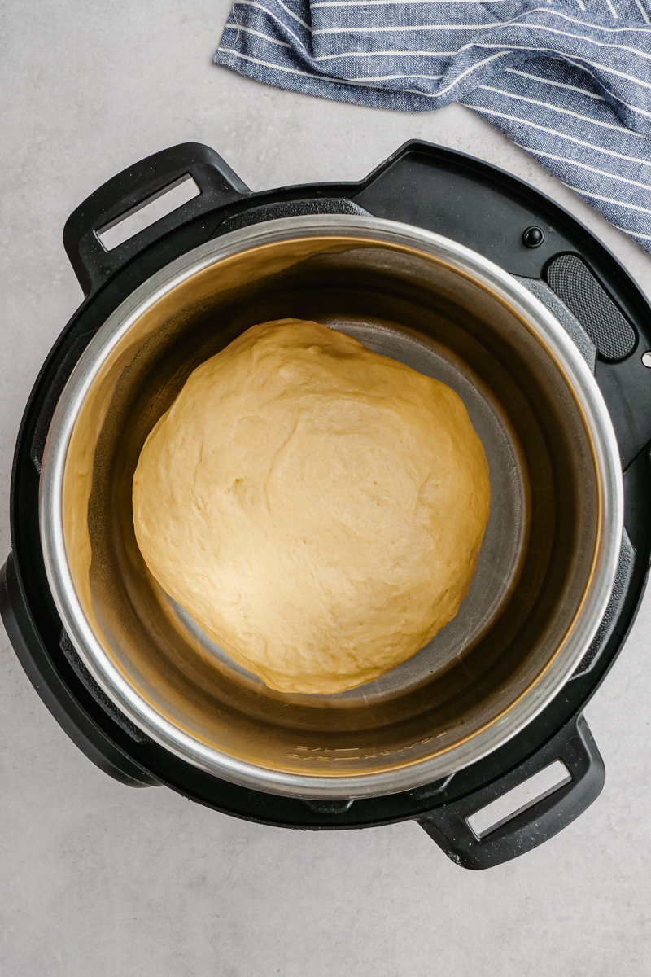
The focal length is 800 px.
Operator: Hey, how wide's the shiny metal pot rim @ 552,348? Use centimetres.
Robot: Just about 22.4 cm.
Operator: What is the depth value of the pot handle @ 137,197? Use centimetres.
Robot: Maybe 33.3 cm.
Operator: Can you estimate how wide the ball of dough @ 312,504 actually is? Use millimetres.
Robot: 162 mm wide.
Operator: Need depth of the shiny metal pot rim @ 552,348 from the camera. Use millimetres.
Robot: Approximately 307 mm.
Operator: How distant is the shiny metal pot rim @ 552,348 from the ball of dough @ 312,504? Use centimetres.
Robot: 12.1 cm
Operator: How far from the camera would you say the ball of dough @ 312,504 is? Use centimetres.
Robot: It's about 35.3 cm away.
